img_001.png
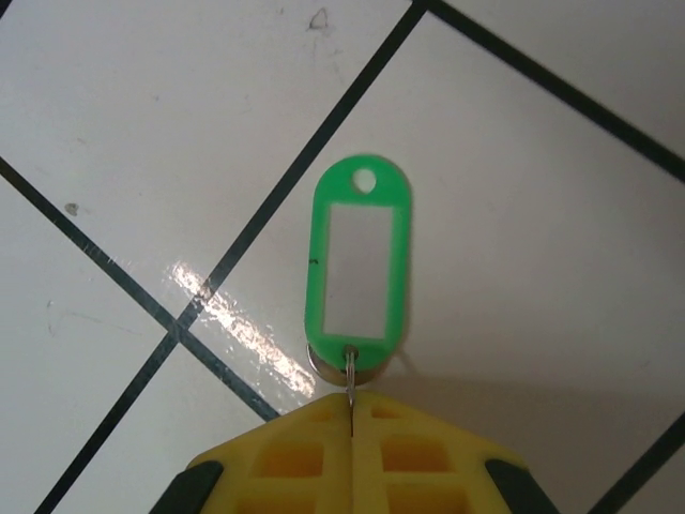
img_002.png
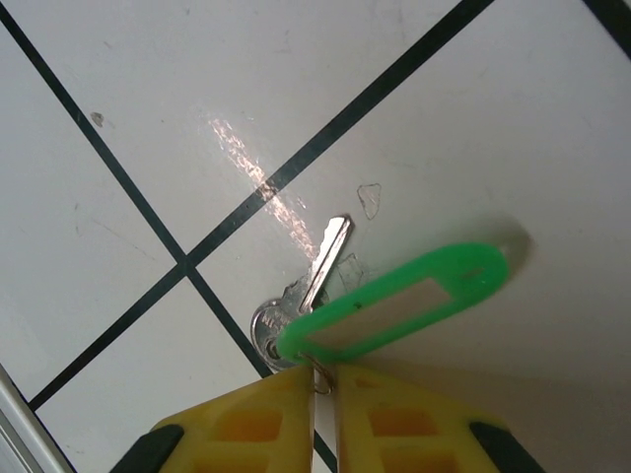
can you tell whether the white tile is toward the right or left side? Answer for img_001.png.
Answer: left
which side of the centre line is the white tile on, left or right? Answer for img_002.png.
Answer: left
